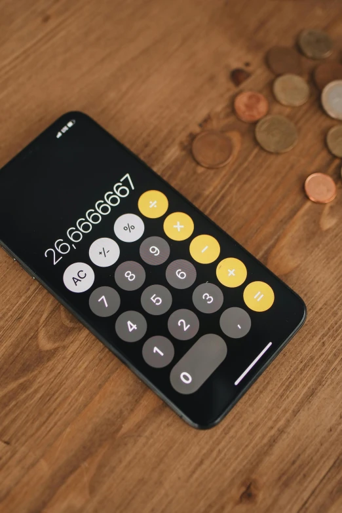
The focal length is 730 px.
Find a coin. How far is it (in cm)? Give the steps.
Position in the image: (211, 149)
Endpoints: (192, 147), (232, 151)
Apparent span = √((232 − 192)² + (151 − 147)²) = 40 px
Real span ≈ 2.1 cm
Depth = focal length × real span ÷ apparent span = 730 × 2.1 ÷ 40 = 38.3 cm
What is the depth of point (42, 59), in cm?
39.9
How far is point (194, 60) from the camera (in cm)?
40.3
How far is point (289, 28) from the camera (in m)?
0.410
